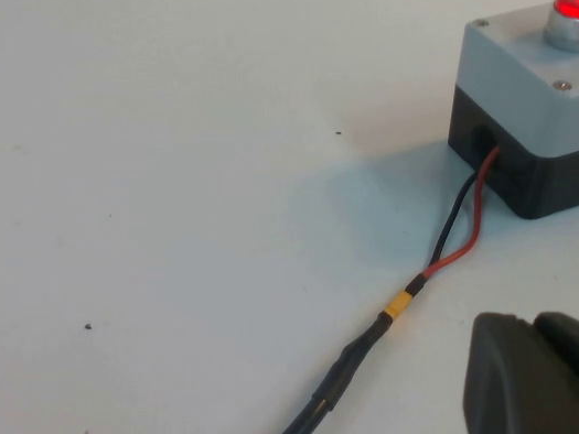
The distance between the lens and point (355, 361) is 25.4 cm.
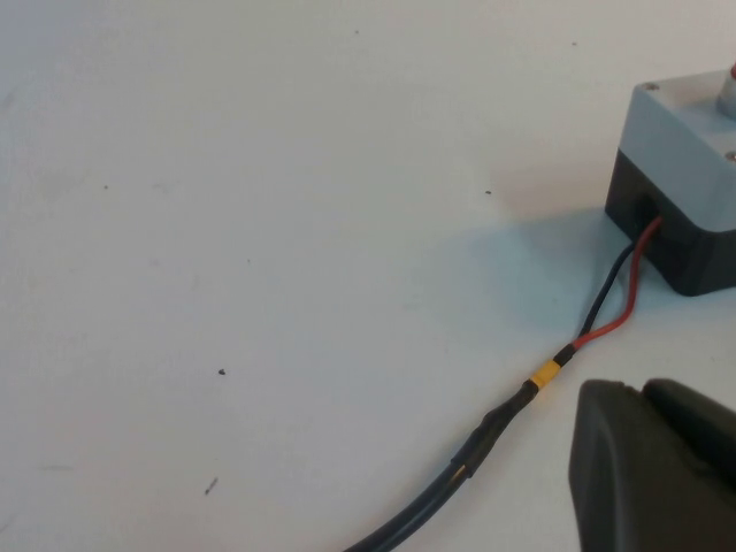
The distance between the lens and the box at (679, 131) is 28.3 cm.
